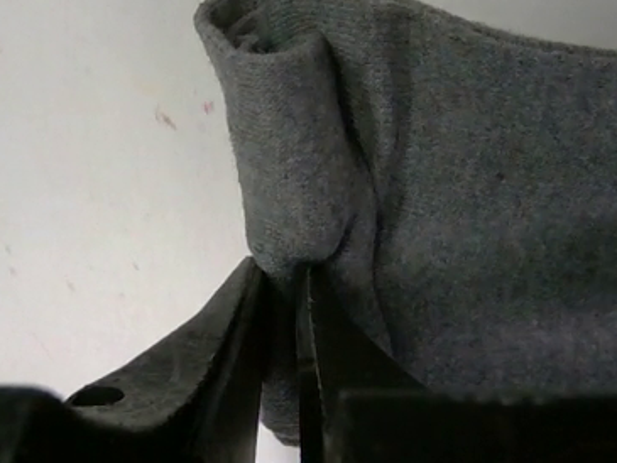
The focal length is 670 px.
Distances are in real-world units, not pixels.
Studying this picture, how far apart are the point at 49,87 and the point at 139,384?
132 millimetres

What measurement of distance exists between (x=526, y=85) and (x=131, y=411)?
89mm

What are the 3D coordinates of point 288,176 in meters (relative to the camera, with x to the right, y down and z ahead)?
(-0.004, -0.011, 0.130)

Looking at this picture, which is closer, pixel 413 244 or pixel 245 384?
pixel 245 384

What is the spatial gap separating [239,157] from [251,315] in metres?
0.034

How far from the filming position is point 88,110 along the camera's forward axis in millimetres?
182

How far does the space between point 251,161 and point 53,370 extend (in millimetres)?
141

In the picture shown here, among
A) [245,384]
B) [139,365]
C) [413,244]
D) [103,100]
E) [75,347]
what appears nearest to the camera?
[139,365]

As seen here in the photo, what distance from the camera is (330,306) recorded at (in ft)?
0.379

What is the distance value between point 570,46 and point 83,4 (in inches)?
4.75

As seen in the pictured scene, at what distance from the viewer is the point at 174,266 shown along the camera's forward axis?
0.616 ft

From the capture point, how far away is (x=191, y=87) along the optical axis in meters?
0.163

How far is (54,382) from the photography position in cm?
23.6

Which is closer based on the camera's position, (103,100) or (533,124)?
(533,124)

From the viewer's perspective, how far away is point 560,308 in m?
0.130

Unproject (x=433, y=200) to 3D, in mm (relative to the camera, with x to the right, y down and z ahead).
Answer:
(25, -6, 134)

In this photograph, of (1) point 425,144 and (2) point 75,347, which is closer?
(1) point 425,144

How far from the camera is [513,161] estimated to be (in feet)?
0.410

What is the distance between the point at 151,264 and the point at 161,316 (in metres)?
0.017

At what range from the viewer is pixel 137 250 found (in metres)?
0.193

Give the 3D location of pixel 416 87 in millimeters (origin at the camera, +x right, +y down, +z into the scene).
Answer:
(21, -28, 129)

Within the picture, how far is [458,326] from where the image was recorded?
13.9cm

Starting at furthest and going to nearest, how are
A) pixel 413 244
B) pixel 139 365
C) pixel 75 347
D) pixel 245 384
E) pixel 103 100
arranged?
1. pixel 75 347
2. pixel 103 100
3. pixel 413 244
4. pixel 245 384
5. pixel 139 365
